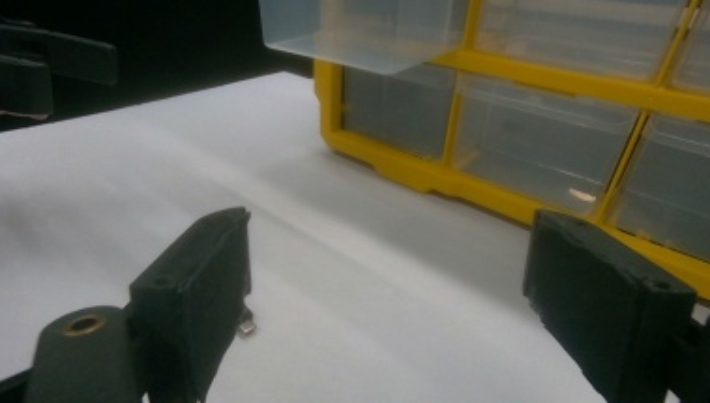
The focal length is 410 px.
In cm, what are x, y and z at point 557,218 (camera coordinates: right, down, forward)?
(4.6, 0.4, 9.2)

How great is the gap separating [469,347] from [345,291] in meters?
0.079

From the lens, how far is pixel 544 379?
20.8cm

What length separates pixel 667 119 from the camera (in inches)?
9.03

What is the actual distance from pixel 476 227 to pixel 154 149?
322 mm

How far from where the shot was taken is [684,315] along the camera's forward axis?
0.219 ft

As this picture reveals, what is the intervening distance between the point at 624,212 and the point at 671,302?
0.787 ft

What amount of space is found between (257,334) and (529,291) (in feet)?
0.541

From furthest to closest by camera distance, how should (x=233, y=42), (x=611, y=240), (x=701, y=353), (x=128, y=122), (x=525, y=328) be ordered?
(x=233, y=42), (x=128, y=122), (x=525, y=328), (x=611, y=240), (x=701, y=353)

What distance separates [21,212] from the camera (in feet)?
1.005

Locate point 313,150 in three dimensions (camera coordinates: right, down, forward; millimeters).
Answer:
(-43, -53, 424)

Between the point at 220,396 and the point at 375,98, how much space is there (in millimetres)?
270

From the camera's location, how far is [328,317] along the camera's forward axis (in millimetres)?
236

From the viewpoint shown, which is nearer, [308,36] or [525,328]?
[525,328]

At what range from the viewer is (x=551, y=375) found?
0.211 m

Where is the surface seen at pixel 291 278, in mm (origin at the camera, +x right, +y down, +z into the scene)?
(-41, 50, 262)

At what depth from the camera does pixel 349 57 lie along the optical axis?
0.835 feet

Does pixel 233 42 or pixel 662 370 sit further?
pixel 233 42

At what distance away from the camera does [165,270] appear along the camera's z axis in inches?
2.68

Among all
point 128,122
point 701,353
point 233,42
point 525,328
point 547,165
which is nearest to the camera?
point 701,353

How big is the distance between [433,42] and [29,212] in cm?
32.5

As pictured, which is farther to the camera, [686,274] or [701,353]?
[686,274]

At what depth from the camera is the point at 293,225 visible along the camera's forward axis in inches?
12.18
